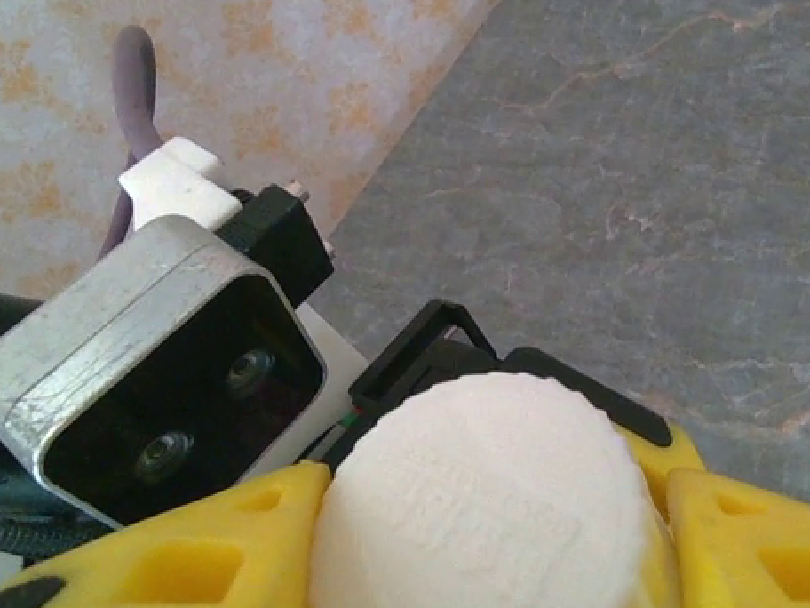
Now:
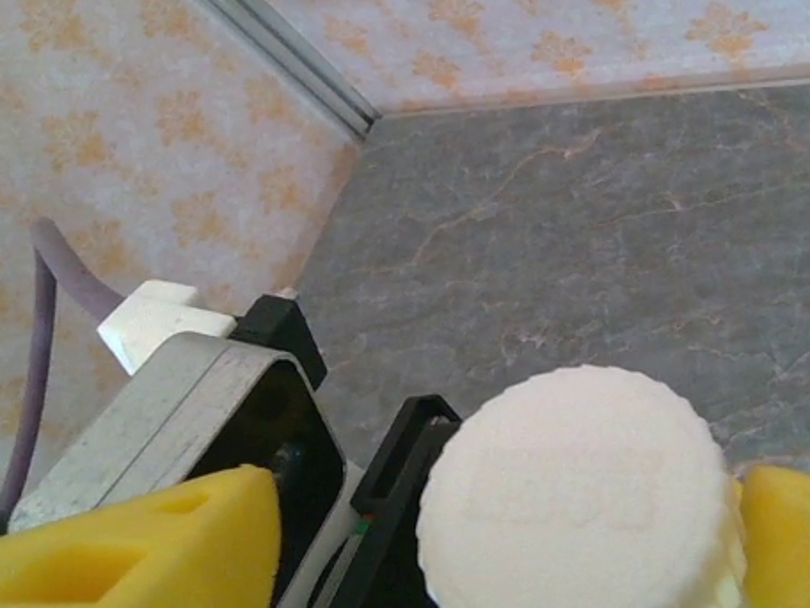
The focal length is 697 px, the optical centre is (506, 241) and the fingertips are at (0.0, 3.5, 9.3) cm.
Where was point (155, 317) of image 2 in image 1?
[169, 181]
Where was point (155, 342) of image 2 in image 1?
[154, 212]
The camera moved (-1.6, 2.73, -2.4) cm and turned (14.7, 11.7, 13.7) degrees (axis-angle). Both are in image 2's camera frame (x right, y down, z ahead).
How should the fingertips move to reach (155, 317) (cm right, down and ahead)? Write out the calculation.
Same point in image 1: (169, 181)
Lens distortion: small
Without the rotation = (169, 181) rotated by (-14.7, -11.7, -13.7) degrees = (-24, 479)
Parallax in x = -24 - 155 = -179 px
Pixels from centre = -24 - 506 = -530 px
Depth = (focal length × move right - pixels from centre × move ahead) / parallax = (697 × (-1.6) - (-530) × (-2.4)) / (-179) = (-1115.2 - 1272) / (-179) = -2387.2 / (-179) = 13.3 cm
Right of the camera = (x - centre x) × depth / focal length = (155 - 506) × 13.3 / 697 = -6.7 cm
Down from the camera = (y - centre y) × depth / focal length = (317 - 241) × 13.3 / 697 = 1.5 cm
From the fingertips = (right, down, depth) - fingertips = (-6.7, 1.5, 13.3) - (0.0, 3.5, 9.3) = (-6.7, -2.0, 4.0) cm
Would the fingertips close on that exact spot? no
